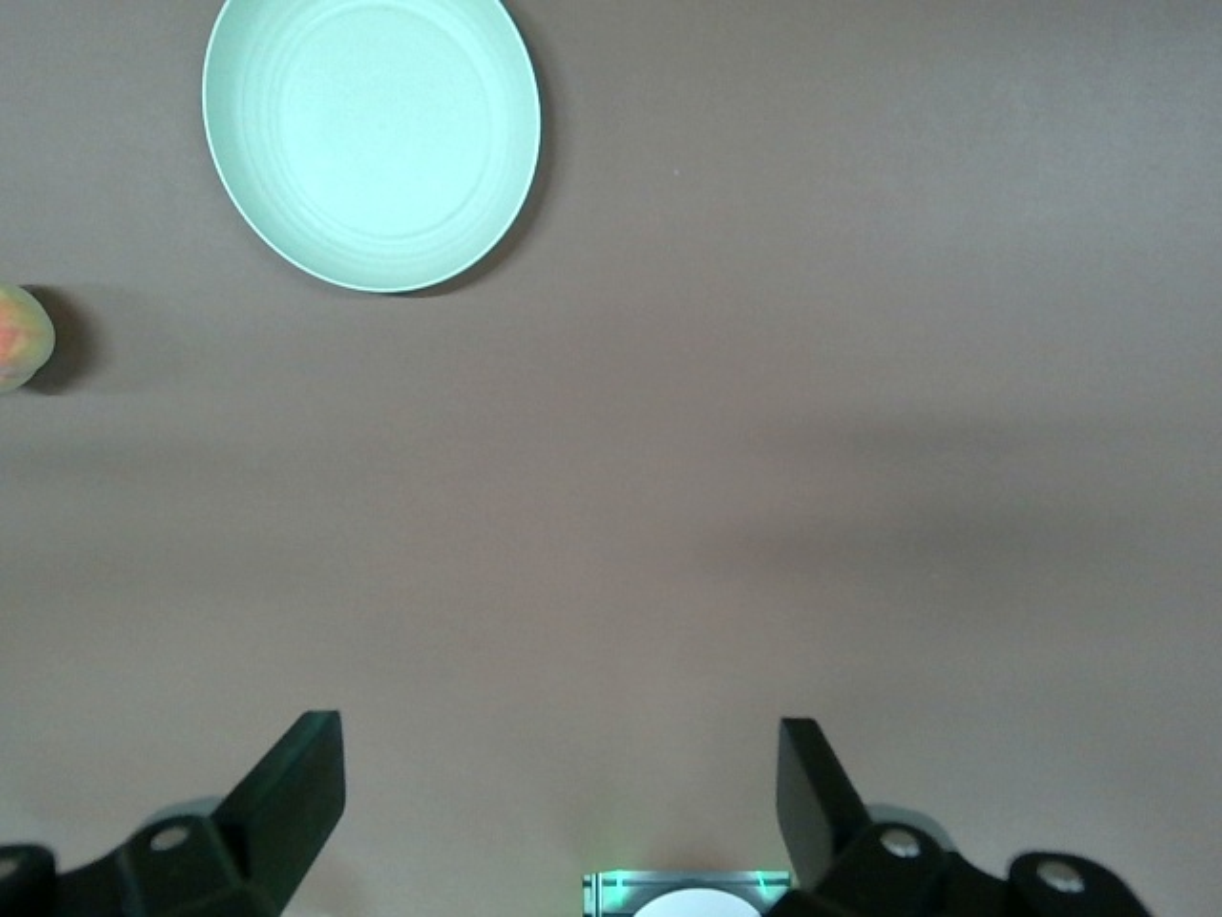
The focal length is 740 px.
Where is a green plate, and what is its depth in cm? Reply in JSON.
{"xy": [371, 138], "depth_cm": 51.6}
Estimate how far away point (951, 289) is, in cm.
54.5
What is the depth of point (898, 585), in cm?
60.7
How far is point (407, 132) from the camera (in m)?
0.515
